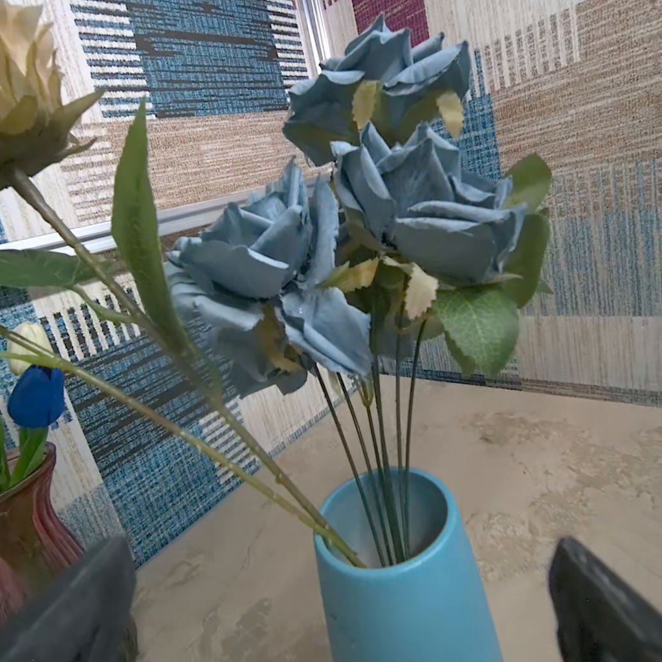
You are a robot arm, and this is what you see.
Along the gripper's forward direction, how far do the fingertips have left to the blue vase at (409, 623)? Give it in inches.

Around 1.7 inches.

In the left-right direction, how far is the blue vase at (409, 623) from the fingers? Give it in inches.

Right 1.2 inches.

